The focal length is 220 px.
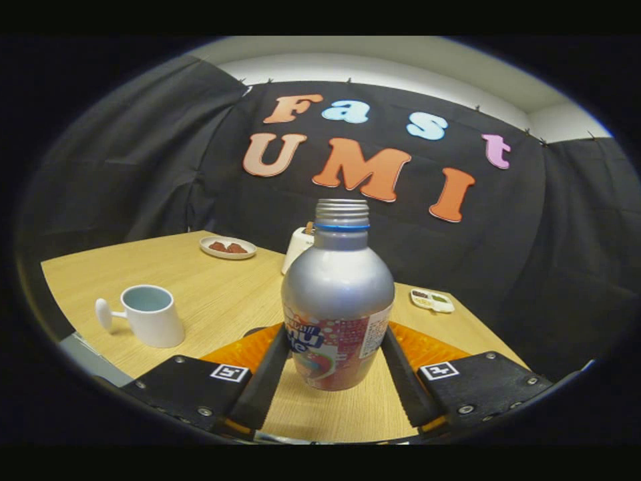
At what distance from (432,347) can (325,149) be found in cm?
89.6

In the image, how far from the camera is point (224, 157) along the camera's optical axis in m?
0.90

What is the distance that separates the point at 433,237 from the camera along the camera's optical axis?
807 mm

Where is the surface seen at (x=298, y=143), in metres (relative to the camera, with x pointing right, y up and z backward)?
(-0.097, 0.478, -0.856)

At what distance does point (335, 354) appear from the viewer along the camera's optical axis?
0.10m

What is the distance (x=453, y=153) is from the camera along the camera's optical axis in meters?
0.72

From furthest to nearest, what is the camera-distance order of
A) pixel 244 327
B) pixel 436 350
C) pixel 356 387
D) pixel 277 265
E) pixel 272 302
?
pixel 277 265 → pixel 272 302 → pixel 244 327 → pixel 356 387 → pixel 436 350

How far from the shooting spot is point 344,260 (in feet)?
0.32

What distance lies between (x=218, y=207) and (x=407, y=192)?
0.86m

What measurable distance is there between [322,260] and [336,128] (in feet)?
2.96

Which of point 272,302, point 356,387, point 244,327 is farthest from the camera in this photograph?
point 272,302

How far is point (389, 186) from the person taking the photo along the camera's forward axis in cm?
81.1

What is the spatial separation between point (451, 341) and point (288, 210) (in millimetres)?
803

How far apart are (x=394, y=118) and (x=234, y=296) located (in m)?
0.94

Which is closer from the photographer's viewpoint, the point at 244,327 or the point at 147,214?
the point at 244,327

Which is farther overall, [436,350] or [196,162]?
[196,162]

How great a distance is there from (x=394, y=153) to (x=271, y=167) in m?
0.52

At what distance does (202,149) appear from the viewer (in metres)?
0.87

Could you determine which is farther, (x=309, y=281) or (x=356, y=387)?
(x=356, y=387)

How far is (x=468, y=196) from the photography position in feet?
2.42

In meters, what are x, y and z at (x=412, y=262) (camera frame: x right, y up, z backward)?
(0.382, -0.101, -0.843)

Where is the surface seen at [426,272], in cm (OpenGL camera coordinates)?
(44.5, -15.0, -83.6)

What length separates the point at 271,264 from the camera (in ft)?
2.35
